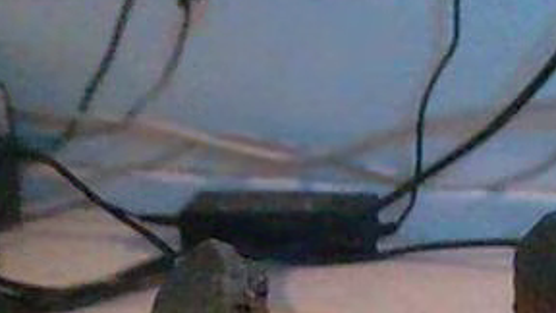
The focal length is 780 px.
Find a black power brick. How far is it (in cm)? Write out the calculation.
Position in the image: (265, 223)
Opposite edges: (180, 227), (383, 227)
Apparent size = 383 - 180 = 203 px
Real size: about 13.5 cm
Distance from the camera = focal length * real size / apparent size = 780 * 13.5 / 203 = 51.9 cm
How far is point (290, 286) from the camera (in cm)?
47.1
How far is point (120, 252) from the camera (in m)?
0.518
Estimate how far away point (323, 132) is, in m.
0.536
